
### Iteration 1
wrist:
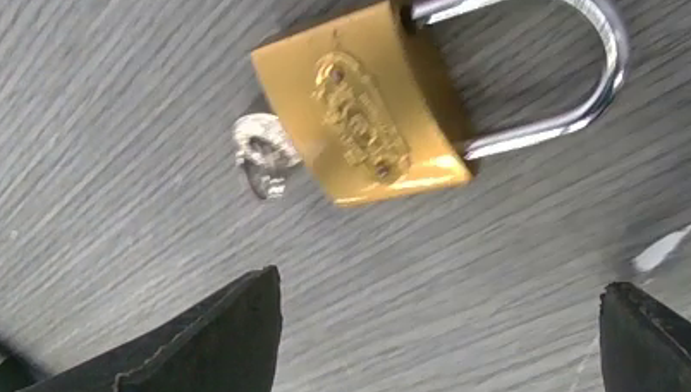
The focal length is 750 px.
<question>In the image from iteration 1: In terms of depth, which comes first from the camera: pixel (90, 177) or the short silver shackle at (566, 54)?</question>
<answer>The short silver shackle at (566, 54).</answer>
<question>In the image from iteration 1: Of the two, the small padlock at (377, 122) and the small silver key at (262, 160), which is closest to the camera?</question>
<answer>The small padlock.</answer>

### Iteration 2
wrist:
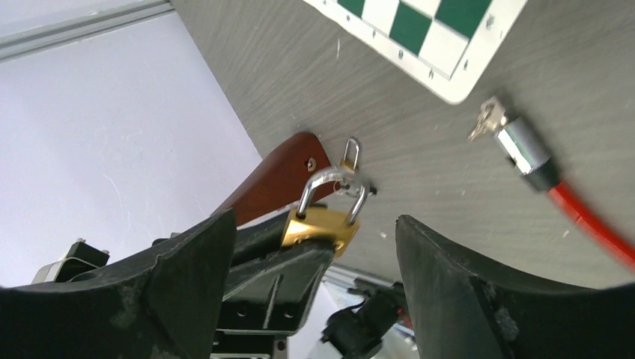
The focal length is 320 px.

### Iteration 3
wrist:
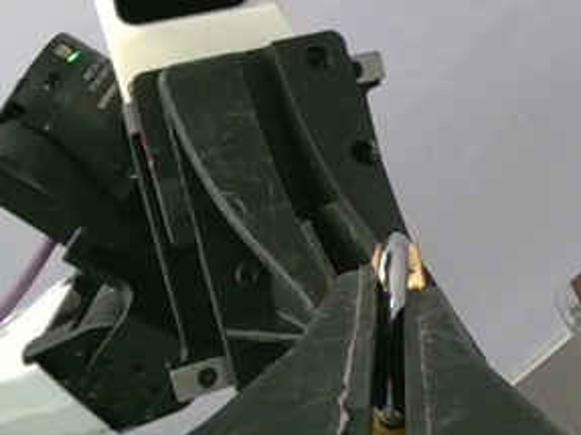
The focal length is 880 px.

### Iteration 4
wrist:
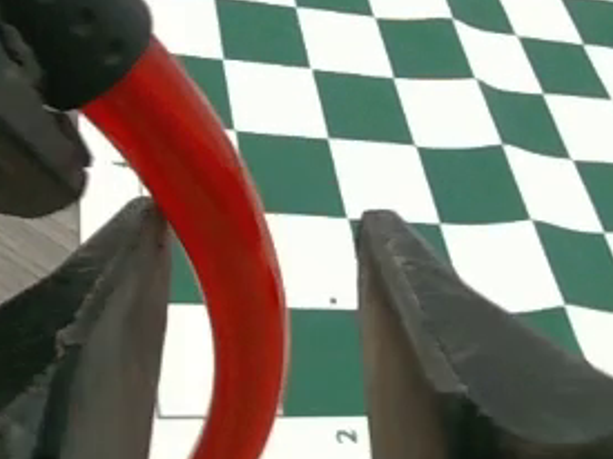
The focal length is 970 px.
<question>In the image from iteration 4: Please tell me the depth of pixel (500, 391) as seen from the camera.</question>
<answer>7.9 centimetres.</answer>

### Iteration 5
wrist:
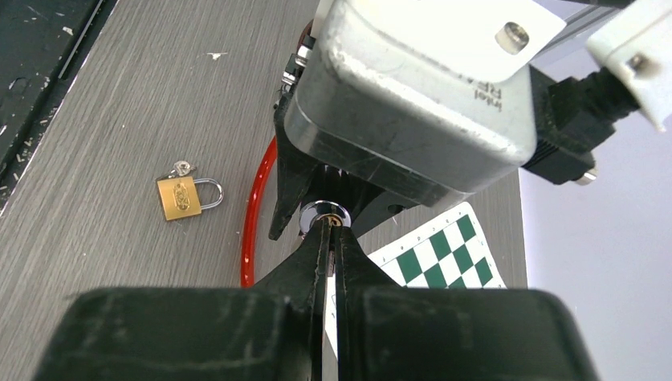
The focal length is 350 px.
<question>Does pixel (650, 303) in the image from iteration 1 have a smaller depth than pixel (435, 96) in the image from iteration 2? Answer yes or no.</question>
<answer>Yes.</answer>
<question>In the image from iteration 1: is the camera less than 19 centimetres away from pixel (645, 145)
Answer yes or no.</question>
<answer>Yes.</answer>
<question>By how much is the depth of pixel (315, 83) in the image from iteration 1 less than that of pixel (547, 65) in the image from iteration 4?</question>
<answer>30.3 centimetres.</answer>
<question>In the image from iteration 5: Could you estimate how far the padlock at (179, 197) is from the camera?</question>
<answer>31.3 centimetres.</answer>
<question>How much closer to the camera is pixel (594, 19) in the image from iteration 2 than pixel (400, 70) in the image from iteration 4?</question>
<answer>21.1 centimetres.</answer>
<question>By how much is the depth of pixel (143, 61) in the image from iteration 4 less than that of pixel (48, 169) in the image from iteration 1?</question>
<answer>9.9 centimetres.</answer>
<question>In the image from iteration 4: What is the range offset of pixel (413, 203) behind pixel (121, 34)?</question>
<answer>26.4 centimetres.</answer>
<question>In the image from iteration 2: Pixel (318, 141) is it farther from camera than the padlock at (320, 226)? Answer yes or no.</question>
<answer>Yes.</answer>
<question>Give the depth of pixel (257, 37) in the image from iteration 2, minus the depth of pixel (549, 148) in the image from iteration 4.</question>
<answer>9.9 centimetres.</answer>
